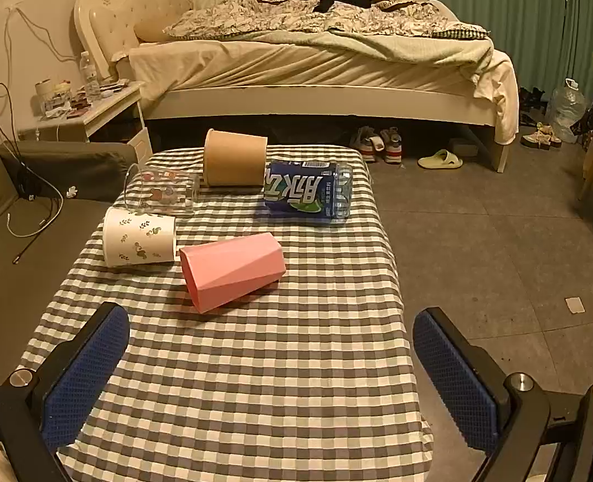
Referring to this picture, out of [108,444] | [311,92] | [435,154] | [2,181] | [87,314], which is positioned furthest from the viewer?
[435,154]

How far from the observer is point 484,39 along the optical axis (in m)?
1.184

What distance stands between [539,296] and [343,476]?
42.56 inches

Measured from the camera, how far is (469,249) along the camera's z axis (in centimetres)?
114.1

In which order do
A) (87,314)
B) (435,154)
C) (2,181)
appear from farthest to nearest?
(435,154), (2,181), (87,314)

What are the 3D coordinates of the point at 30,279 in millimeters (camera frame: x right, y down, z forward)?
(-614, 108, 616)

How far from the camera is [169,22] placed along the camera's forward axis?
4.786 ft

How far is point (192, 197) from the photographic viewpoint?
470 millimetres

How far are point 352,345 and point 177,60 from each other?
1508 mm

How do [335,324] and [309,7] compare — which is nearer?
[335,324]

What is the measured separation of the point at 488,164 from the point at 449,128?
0.338m

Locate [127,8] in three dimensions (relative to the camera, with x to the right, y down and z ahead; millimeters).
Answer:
(-935, -1284, 1398)

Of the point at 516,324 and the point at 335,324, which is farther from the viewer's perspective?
the point at 516,324

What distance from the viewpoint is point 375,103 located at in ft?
4.569

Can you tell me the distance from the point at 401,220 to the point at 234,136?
94.9 cm

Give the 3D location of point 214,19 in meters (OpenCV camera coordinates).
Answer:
(-0.390, -1.076, 1.379)

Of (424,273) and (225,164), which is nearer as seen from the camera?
(225,164)

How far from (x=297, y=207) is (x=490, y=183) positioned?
1436 millimetres

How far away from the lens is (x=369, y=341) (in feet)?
1.013

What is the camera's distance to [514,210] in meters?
1.316

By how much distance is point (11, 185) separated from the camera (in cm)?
83.9

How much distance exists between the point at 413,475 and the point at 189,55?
63.91 inches

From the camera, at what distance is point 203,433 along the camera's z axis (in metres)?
0.239
